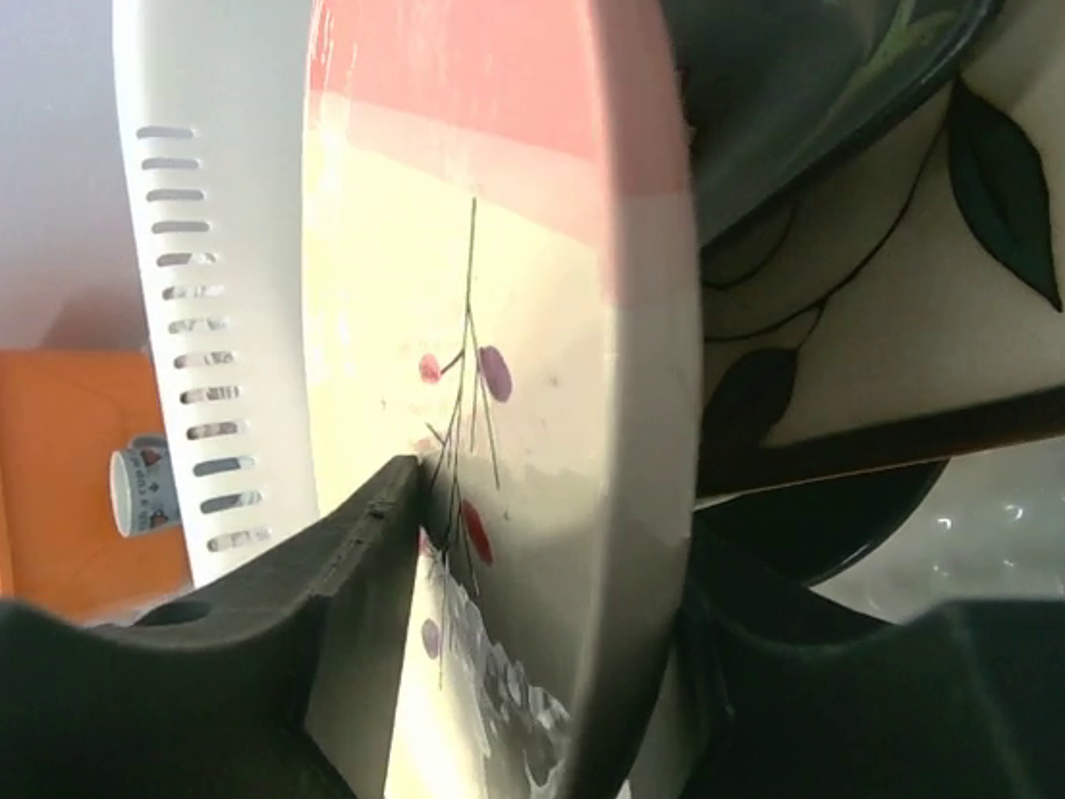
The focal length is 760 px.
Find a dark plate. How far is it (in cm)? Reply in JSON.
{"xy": [809, 16], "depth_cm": 13.0}
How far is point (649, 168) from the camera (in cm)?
7.3
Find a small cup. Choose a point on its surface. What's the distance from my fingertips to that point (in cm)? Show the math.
Where the fingertips would meet: pixel (512, 469), depth ≈ 14.9 cm
Small cup: pixel (143, 485), depth ≈ 57.3 cm
Forward = object depth - fingertip depth = 57.3 - 14.9 = 42.4 cm
Right of the fingertips ≈ -28.4 cm
Down from the fingertips ≈ 6.7 cm
Total distance = √(forward² + right² + down²) = √(42.4² + (-28.4)² + 6.7²) = 51.5 cm
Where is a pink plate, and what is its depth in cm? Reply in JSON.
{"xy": [481, 267], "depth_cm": 10.8}
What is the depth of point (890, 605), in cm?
21.9
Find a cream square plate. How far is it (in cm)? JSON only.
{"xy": [867, 325], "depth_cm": 12.9}
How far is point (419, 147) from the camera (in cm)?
13.3
